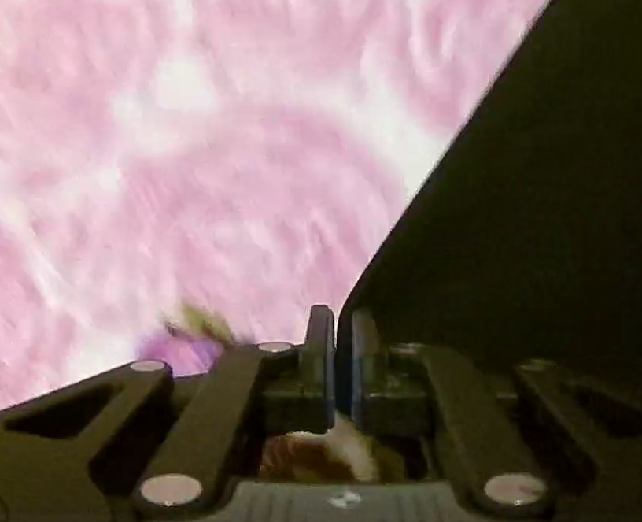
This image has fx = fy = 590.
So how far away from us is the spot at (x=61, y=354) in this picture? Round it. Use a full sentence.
In this image, the depth of the spot at (x=61, y=354) is roughly 20 centimeters.

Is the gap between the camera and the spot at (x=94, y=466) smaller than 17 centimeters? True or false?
true

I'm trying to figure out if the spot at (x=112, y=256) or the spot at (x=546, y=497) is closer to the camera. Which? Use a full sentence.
Measured from the camera, the closer of the spot at (x=112, y=256) and the spot at (x=546, y=497) is the spot at (x=546, y=497).

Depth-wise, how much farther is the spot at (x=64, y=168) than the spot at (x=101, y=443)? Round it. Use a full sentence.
The offset in depth of the spot at (x=64, y=168) relative to the spot at (x=101, y=443) is 15 centimeters.

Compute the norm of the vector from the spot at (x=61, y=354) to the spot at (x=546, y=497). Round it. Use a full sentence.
The spot at (x=546, y=497) lies at a distance from the spot at (x=61, y=354) of about 18 centimeters.

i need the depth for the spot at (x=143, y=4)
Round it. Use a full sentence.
The camera is separated from the spot at (x=143, y=4) by 26 centimeters.

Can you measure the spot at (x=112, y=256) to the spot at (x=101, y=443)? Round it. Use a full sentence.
The 3D distance between the spot at (x=112, y=256) and the spot at (x=101, y=443) comes to 15 centimeters.

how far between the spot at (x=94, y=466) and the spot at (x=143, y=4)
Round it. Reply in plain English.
Straight-line distance, the spot at (x=94, y=466) to the spot at (x=143, y=4): 24 centimeters.

